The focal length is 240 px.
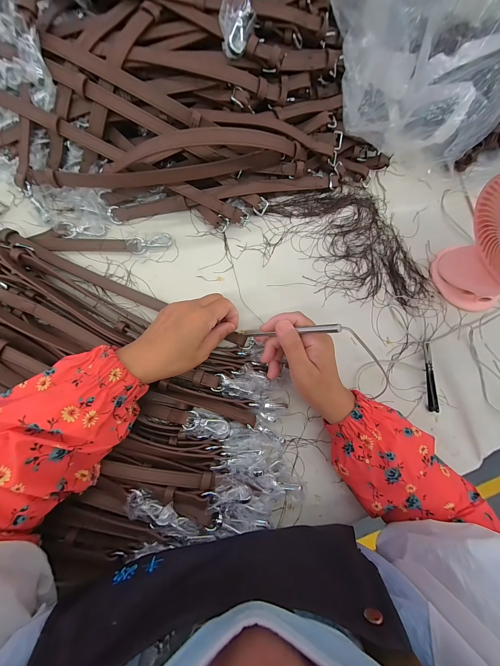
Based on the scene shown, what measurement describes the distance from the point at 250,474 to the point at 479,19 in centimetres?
62.2

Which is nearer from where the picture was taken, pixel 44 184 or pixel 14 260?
pixel 14 260

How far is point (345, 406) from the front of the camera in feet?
0.888

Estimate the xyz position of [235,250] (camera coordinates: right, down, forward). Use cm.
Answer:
(-2.2, -12.2, 34.9)

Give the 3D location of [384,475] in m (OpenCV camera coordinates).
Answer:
(0.144, 0.154, 0.254)

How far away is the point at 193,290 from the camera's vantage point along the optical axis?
1.098 ft

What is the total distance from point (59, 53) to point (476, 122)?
1.666ft

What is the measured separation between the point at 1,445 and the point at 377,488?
0.362 m

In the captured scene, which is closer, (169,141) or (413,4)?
(169,141)

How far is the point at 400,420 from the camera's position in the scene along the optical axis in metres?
0.270

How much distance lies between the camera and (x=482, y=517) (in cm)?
24.9

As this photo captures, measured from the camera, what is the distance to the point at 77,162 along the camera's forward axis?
30.6cm

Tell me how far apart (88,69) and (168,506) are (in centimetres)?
48.1

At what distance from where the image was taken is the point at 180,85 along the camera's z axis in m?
0.279

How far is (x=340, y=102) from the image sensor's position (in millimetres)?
325

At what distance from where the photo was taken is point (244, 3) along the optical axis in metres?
0.263

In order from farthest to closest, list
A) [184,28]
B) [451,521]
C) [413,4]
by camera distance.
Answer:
1. [413,4]
2. [184,28]
3. [451,521]

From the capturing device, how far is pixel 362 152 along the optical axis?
1.231 ft

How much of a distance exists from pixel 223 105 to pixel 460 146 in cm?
32.8

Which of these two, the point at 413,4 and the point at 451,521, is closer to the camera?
the point at 451,521

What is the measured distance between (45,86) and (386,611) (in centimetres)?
57.6

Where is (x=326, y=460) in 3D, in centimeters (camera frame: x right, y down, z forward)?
(10.3, 17.1, 31.6)

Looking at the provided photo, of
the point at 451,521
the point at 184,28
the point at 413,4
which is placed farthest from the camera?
the point at 413,4
